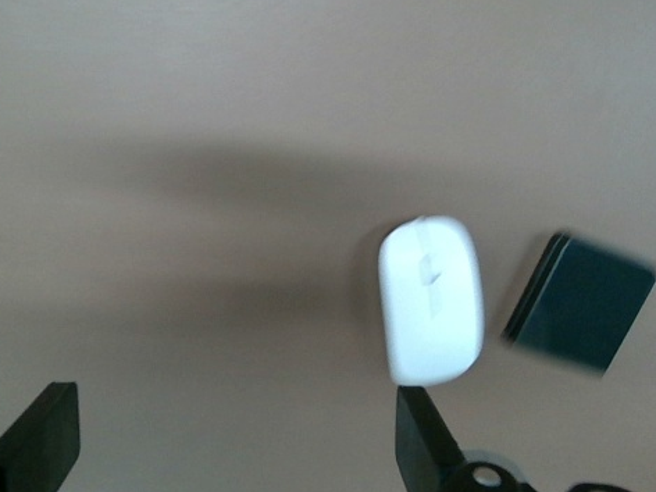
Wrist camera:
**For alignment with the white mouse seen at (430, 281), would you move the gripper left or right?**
Right.

